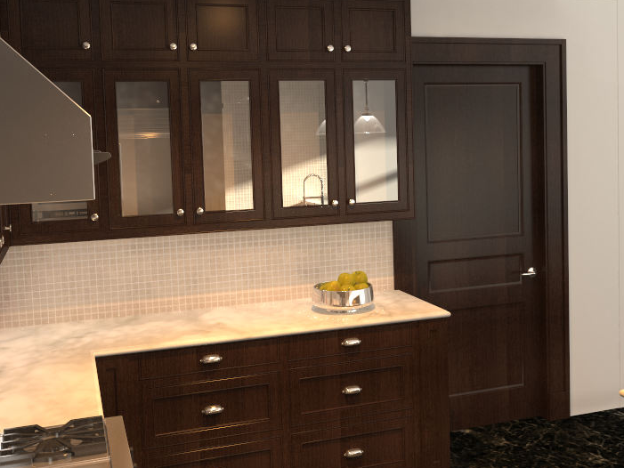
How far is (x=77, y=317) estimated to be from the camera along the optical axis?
13.0 ft

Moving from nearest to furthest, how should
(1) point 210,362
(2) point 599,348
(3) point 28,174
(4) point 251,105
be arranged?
(3) point 28,174 → (1) point 210,362 → (4) point 251,105 → (2) point 599,348

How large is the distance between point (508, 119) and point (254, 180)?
1.75 meters

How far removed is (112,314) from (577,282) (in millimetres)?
2775

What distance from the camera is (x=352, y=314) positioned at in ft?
12.8

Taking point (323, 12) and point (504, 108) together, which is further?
point (504, 108)

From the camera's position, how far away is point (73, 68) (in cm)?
355

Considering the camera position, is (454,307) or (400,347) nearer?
(400,347)

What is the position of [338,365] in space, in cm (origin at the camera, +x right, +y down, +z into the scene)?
(13, 62, 376)

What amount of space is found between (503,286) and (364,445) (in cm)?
147

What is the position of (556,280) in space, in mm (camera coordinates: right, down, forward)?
(1500, 286, 4789)

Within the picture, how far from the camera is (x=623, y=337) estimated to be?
16.4 feet

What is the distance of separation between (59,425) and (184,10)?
79.6 inches

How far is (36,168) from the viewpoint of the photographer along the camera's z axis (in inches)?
60.8

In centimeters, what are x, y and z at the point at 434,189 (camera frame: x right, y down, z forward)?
(72, -26, 459)

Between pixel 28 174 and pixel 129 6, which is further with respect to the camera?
pixel 129 6

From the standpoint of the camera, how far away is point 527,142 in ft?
15.5

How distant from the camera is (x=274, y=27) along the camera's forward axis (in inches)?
150

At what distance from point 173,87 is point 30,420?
171 cm

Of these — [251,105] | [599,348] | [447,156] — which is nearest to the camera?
[251,105]

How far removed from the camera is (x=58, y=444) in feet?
7.70

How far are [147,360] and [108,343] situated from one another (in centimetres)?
19

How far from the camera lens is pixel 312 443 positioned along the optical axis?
3.78 metres
